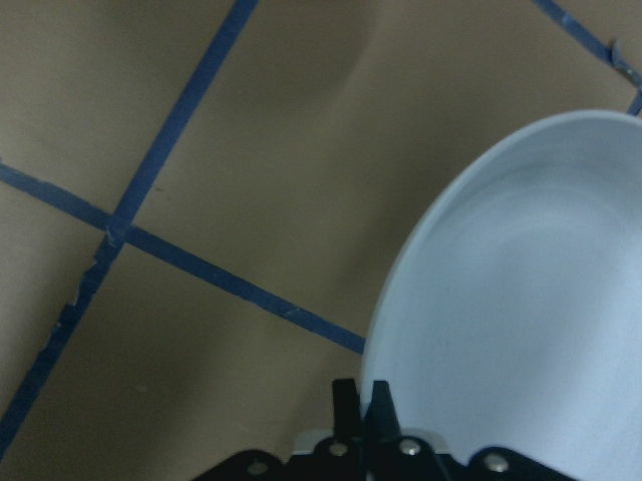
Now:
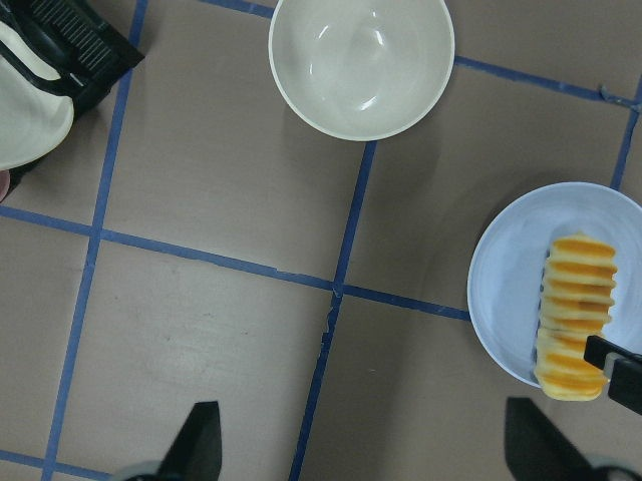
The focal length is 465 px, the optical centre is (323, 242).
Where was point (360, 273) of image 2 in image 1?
[167, 213]
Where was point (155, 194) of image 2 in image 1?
out of view
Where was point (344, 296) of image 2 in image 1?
[126, 246]
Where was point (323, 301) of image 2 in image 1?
[82, 245]
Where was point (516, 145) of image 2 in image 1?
[478, 84]
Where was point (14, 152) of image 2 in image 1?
out of view
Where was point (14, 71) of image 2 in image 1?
out of view
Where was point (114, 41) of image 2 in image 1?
out of view
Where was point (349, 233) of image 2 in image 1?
[166, 136]
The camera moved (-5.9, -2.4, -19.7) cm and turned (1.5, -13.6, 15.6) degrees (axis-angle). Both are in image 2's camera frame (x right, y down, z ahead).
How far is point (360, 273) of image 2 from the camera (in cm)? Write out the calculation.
In image 1: (167, 213)
Lens distortion: small
Without the rotation = (167, 213) rotated by (-1.5, 13.6, -15.6) degrees = (281, 253)
Disparity in x = 281 - 360 = -79 px
Pixels from centre = 281 - 323 = -42 px
Depth = (focal length * move right - pixels from centre * move ahead) / disparity = (465 * (-5.9) - (-42) * (-19.7)) / (-79) = (-2743.5 - 827.4) / (-79) = -3570.9 / (-79) = 45.2 cm
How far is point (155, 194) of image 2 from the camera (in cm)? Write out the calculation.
In image 1: out of view, so can't triangulate
Estimated depth ≈ 44.5 cm
